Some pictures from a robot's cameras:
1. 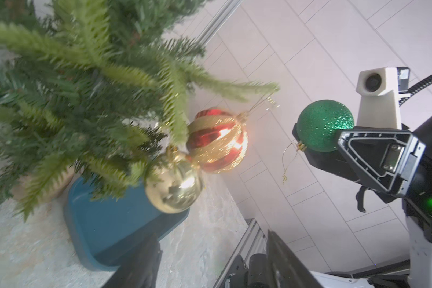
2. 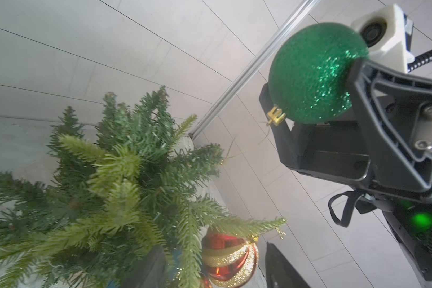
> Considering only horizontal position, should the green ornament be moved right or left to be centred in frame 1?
Left.
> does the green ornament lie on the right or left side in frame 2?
Right.
